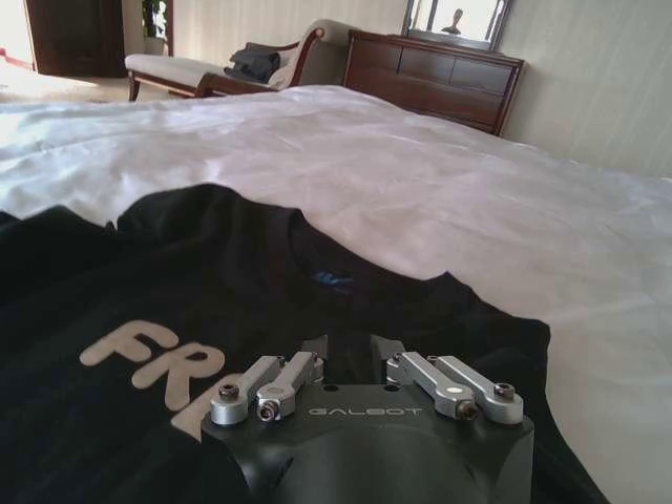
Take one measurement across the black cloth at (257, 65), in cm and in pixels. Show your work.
True size ≈ 37.2 cm
Edges: (231, 61), (276, 69)
Apparent size = √((276 − 231)² + (69 − 61)²) = 46 px
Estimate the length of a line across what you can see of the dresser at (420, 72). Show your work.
True size ≈ 114.5 cm
Edges: (348, 52), (513, 99)
Apparent size = √((513 − 348)² + (99 − 52)²) = 172 px
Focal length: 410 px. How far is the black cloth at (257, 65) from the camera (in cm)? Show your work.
Distance = focal length × true size / apparent size = 410 × 37.2 / 46 = 331.6 cm
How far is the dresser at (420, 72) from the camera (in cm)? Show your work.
Distance = focal length × true size / apparent size = 410 × 114.5 / 172 = 272.9 cm
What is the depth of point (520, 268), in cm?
42.9
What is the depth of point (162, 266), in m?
0.316
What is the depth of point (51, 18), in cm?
385.8
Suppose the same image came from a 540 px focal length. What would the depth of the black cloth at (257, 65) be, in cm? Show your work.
Distance = focal length × true size / apparent size = 540 × 37.2 / 46 = 436.7 cm
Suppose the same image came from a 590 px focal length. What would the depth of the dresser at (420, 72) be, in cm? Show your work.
Distance = focal length × true size / apparent size = 590 × 114.5 / 172 = 392.8 cm
